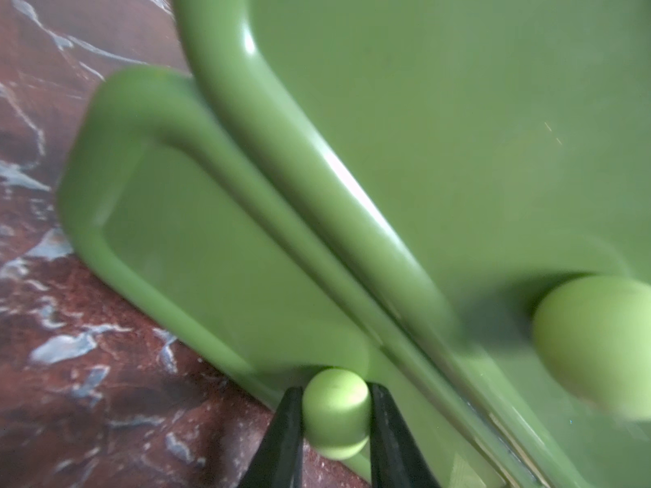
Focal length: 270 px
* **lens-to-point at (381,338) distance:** 76 millimeters.
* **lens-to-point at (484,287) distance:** 61 millimeters.
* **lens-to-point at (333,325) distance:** 79 millimeters.
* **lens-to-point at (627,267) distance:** 53 millimeters.
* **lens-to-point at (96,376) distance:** 83 millimeters.
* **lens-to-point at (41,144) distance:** 101 millimeters.
